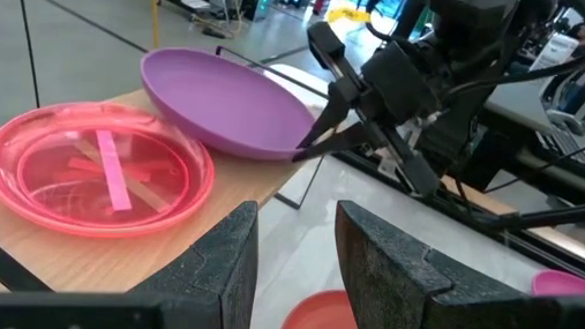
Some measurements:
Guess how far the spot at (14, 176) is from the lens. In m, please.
It's roughly 0.230 m from the lens.
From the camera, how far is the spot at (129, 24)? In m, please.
Roughly 3.295 m from the viewpoint.
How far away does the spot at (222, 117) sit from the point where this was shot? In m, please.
I'd say 0.415 m.
